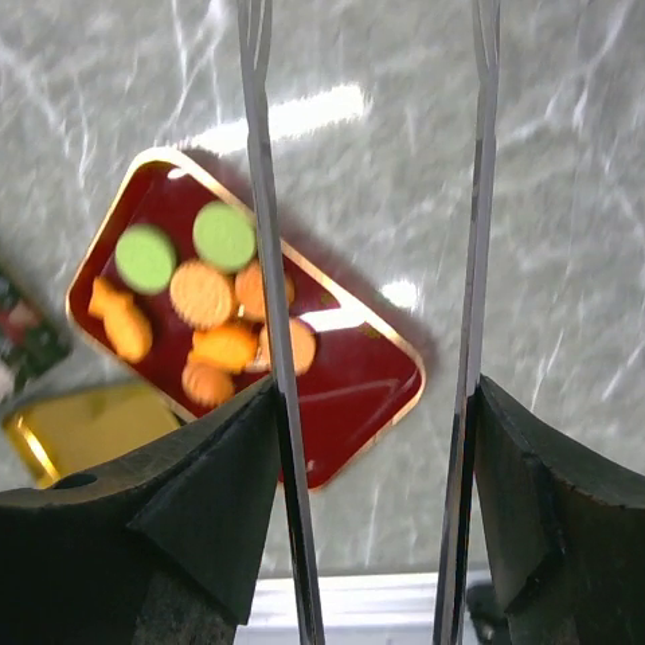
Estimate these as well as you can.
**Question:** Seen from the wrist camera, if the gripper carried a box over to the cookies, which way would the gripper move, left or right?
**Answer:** left

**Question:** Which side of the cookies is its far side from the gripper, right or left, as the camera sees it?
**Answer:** left

